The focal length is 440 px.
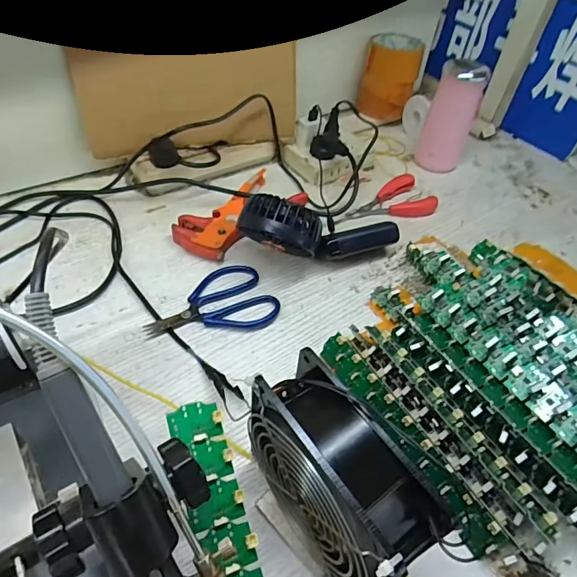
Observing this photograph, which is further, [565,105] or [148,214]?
[565,105]

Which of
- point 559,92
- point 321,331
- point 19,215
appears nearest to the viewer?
point 321,331

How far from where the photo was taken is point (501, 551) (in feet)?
1.02

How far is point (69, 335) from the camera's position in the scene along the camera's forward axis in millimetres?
402

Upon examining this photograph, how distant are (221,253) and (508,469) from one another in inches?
12.83

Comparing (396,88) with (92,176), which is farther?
(396,88)

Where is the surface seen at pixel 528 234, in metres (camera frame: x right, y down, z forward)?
(0.301, -0.068, 0.554)

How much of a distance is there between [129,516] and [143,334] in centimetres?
25.7

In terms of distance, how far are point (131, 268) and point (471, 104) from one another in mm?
468

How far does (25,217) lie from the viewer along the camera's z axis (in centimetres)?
50.0

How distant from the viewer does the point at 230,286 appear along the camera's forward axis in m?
0.45

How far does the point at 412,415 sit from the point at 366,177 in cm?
35.9

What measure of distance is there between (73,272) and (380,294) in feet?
1.04

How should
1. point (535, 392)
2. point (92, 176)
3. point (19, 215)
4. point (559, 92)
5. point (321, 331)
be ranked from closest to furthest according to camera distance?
point (535, 392) → point (321, 331) → point (19, 215) → point (92, 176) → point (559, 92)

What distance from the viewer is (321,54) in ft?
2.28

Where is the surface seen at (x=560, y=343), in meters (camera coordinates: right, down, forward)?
(0.230, 0.046, 0.372)

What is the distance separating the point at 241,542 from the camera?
0.23 m

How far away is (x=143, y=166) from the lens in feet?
1.75

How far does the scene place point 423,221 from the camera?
1.821ft

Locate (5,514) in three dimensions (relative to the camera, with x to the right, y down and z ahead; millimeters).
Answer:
(-141, 112, 219)

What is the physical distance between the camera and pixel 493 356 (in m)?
0.37

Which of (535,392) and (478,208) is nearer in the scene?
(535,392)

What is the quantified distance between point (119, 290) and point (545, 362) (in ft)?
1.28
